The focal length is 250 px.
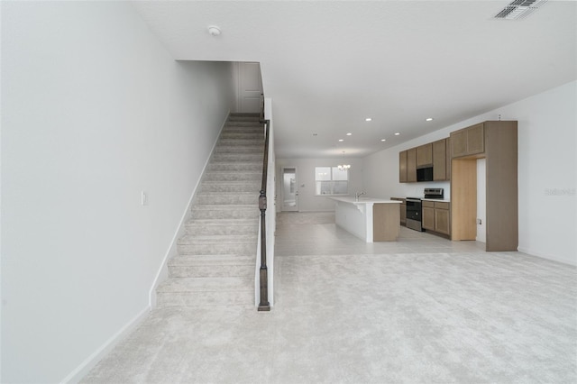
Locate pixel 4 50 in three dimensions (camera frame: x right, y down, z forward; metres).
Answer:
(-1.27, -0.63, 1.14)

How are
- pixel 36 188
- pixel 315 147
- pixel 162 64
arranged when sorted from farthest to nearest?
1. pixel 315 147
2. pixel 162 64
3. pixel 36 188

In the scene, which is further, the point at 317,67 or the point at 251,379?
the point at 317,67

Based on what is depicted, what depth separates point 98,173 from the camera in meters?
1.72

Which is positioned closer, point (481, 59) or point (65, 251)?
point (65, 251)

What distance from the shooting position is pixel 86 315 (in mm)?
1609

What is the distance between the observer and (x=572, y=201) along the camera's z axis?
12.1 feet

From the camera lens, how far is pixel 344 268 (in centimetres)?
369

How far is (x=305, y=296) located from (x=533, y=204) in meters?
4.28

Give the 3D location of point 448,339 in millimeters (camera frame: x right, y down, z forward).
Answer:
(1218, 1122, 1939)

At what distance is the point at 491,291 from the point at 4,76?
4.20m

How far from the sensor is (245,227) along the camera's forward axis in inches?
130

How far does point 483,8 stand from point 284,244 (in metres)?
4.41

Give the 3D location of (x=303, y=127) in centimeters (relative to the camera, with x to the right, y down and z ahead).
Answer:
(36, -158, 623)

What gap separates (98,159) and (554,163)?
19.1 feet

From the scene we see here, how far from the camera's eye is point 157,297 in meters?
2.50

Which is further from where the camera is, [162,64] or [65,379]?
[162,64]

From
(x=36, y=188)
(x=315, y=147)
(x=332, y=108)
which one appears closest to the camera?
(x=36, y=188)

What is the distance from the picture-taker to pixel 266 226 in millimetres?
2818

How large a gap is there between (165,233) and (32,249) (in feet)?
4.86

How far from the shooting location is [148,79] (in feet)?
7.77

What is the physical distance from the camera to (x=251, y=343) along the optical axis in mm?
1899

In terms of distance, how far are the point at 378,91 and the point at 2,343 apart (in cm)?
448
